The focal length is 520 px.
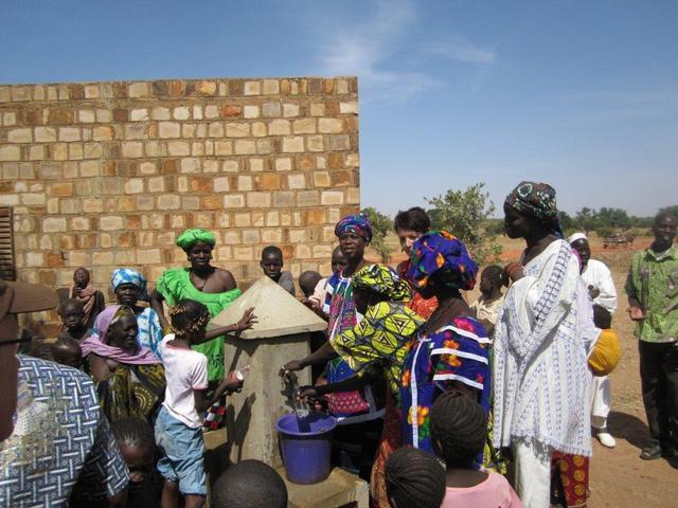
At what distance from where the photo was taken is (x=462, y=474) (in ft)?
6.63

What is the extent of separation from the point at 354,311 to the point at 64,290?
5269mm

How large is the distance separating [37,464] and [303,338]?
1.84 meters

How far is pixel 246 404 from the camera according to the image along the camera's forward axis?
3031 millimetres

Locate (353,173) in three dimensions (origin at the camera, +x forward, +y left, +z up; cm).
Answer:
(697, -19, 108)

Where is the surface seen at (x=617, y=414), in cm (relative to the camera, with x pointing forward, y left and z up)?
(607, -322, -186)

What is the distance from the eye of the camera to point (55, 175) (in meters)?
6.88

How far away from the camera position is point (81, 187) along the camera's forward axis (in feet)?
22.6

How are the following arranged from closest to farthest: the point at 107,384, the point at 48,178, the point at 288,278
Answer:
the point at 107,384 < the point at 288,278 < the point at 48,178

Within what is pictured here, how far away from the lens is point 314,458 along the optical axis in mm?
2734

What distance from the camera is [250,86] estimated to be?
6.90 meters

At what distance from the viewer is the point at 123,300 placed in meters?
4.38

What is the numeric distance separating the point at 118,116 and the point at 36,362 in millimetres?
6157

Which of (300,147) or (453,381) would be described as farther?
(300,147)

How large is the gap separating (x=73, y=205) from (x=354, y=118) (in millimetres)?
3873

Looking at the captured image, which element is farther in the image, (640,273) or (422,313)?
(640,273)

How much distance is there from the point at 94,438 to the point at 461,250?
5.34ft

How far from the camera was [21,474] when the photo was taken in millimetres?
1327

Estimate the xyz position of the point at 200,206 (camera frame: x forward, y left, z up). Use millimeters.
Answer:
(6973, 1839, 627)

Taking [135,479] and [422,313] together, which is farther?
[422,313]

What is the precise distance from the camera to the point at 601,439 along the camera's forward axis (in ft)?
17.1

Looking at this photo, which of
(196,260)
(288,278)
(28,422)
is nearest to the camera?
(28,422)

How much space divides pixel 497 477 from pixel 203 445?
2.09m
